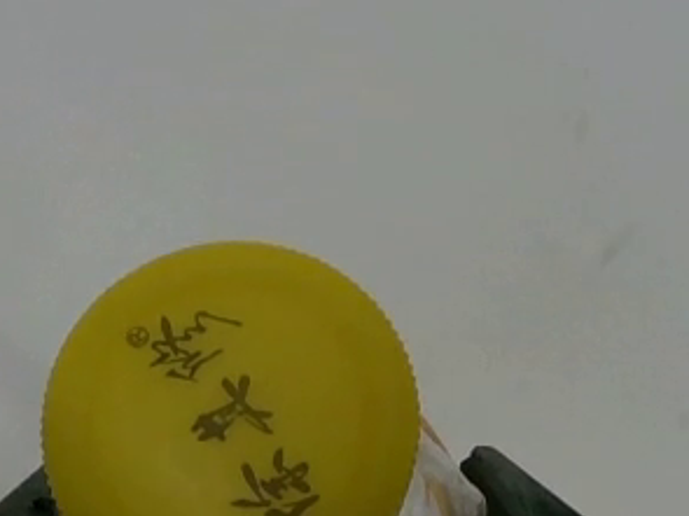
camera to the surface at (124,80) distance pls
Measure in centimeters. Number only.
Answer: 32.4
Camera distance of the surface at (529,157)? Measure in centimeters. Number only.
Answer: 29.4
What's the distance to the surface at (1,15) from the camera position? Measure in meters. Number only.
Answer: 0.344
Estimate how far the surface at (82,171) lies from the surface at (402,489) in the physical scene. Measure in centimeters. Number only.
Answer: 24.6
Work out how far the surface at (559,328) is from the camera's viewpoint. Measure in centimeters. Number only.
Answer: 26.8
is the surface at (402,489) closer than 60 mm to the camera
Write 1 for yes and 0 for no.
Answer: 0
